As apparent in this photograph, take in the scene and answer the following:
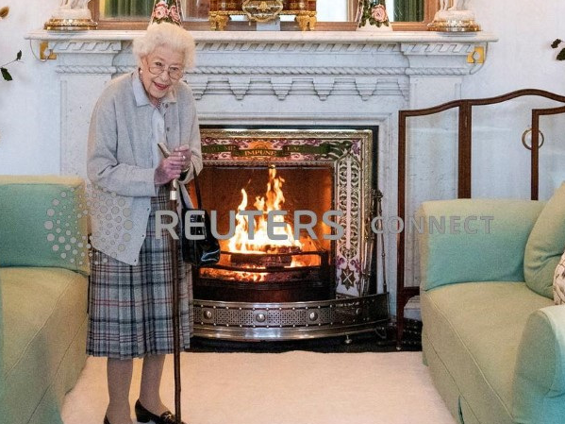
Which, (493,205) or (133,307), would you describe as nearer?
(133,307)

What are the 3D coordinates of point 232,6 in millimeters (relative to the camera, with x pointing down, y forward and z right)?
(-981, 4619, -239)

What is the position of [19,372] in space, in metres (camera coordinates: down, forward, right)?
(0.45, 2.70, -0.74)

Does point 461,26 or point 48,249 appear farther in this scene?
point 461,26

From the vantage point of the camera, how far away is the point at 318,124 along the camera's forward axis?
476cm

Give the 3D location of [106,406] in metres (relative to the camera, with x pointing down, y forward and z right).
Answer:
(0.70, 3.46, -0.63)

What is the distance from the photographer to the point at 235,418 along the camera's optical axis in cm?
333

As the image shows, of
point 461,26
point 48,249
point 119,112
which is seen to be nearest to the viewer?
point 119,112

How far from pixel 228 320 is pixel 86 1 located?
1.63 meters

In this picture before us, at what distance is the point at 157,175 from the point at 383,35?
78.4 inches

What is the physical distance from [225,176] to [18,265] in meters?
1.37

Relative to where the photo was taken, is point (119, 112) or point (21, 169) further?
point (21, 169)

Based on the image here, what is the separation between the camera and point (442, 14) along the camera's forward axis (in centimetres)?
455

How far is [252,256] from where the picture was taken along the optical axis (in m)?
4.84

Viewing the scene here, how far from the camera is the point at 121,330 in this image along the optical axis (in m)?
2.97

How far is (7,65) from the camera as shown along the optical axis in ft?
15.2

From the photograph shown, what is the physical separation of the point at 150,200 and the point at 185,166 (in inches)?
6.5

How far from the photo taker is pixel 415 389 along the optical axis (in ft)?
12.2

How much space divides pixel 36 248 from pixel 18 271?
157 millimetres

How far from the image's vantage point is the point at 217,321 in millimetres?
4385

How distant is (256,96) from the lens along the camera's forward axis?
469 cm

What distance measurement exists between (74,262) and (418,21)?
209 cm

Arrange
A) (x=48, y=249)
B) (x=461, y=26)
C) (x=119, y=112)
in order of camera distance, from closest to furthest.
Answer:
(x=119, y=112) < (x=48, y=249) < (x=461, y=26)
